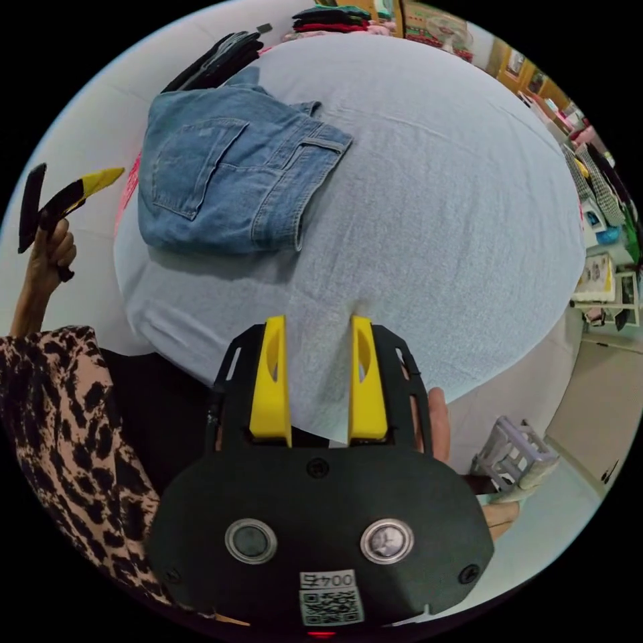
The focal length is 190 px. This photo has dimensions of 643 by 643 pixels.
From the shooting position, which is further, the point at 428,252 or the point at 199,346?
the point at 199,346

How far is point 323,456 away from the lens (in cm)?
4.7

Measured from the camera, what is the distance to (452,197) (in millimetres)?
137

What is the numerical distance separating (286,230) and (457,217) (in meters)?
0.17

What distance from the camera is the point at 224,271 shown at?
0.626 ft

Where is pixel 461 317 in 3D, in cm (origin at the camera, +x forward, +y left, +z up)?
(15.1, -13.7, 1.2)

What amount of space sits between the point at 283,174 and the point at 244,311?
15.8cm

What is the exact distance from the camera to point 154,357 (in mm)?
229

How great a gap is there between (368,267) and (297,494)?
0.17 m

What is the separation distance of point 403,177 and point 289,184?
0.12 metres

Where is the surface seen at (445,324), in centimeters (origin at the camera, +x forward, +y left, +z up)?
(15.5, -12.0, 0.4)

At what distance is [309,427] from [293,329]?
0.12 m

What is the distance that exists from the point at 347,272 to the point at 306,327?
6.6 centimetres

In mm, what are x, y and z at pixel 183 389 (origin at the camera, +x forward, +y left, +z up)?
(219, 199, -88)

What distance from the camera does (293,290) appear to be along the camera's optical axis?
0.587 feet

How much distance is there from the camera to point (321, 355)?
7.17 inches

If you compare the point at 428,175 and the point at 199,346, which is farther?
the point at 199,346

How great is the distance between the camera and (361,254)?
0.16 meters

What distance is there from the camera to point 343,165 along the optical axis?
0.504ft

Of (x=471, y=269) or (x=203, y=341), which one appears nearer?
(x=471, y=269)

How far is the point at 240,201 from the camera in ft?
0.54
